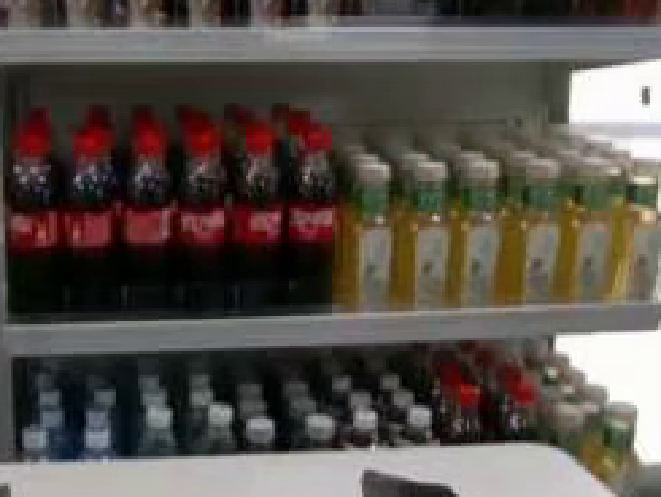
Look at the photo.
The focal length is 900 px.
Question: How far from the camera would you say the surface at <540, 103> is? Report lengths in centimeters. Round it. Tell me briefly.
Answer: Looks like 159 centimetres.

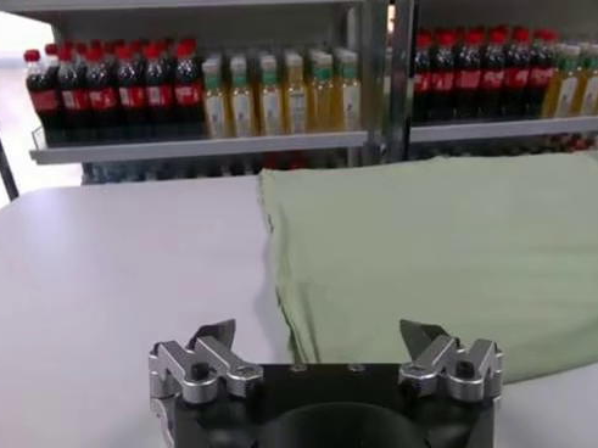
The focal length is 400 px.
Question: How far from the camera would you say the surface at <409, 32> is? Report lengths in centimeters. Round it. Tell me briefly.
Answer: Looks like 92 centimetres.

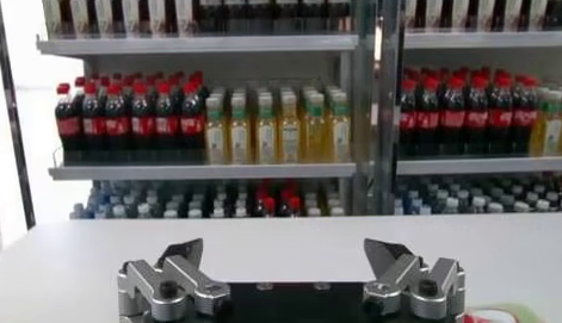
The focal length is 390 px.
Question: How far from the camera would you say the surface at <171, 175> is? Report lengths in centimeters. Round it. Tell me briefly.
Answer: Looks like 113 centimetres.

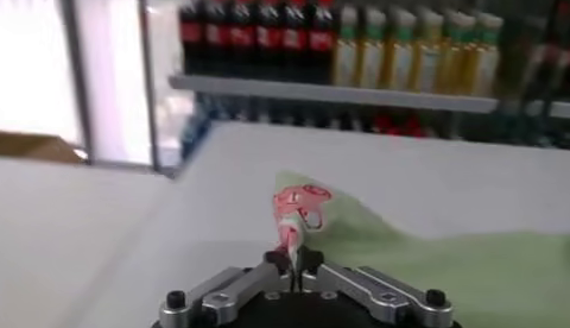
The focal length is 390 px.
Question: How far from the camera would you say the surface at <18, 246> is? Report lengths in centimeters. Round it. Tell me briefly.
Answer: Looks like 31 centimetres.

